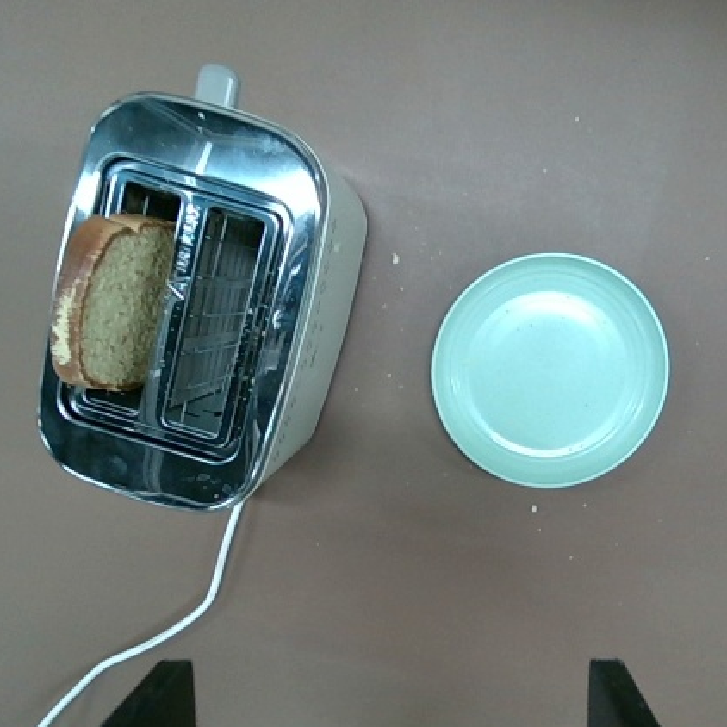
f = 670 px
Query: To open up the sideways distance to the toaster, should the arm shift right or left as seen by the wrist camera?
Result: right
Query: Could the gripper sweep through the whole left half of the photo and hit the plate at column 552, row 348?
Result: no
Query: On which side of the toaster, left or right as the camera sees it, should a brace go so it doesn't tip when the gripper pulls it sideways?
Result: right
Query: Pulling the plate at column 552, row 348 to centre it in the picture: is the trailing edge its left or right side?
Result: right
